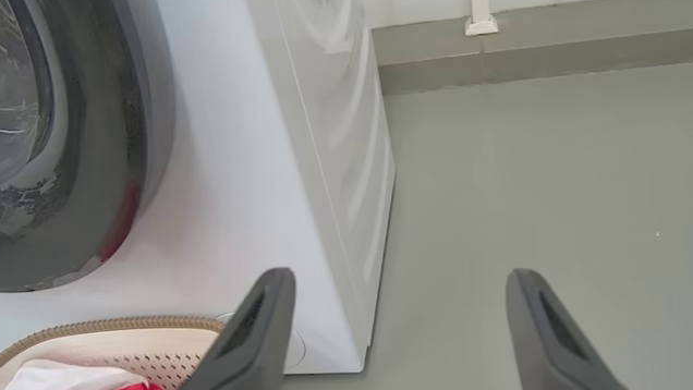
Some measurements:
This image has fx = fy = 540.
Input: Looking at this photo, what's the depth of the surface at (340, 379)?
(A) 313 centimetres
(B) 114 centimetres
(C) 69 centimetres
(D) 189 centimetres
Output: (C)
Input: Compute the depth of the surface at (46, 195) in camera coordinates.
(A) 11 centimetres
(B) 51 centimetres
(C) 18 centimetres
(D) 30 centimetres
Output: (B)
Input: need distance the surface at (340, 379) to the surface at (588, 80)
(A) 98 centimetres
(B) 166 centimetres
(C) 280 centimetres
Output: (A)
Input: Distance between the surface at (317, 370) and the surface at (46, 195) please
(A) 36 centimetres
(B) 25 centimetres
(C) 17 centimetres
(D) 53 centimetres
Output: (A)
